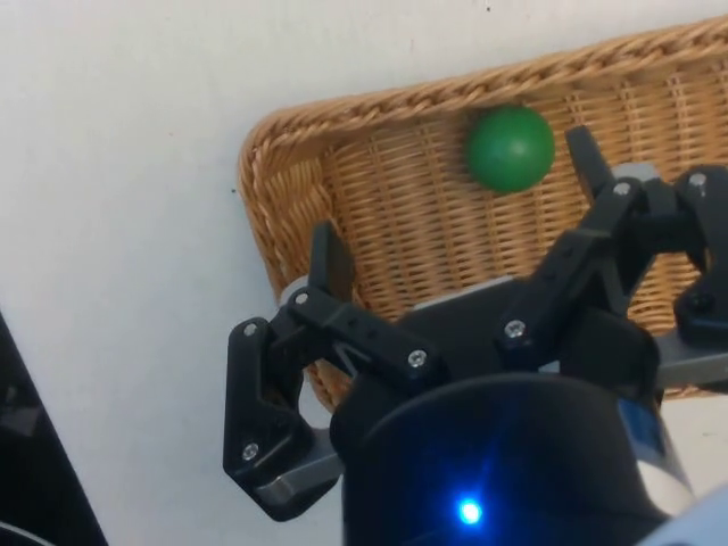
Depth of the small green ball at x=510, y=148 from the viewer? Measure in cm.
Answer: ~33.7 cm
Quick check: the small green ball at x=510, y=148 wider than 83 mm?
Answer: No
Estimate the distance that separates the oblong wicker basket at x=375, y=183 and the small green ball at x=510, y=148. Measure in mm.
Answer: ~78 mm
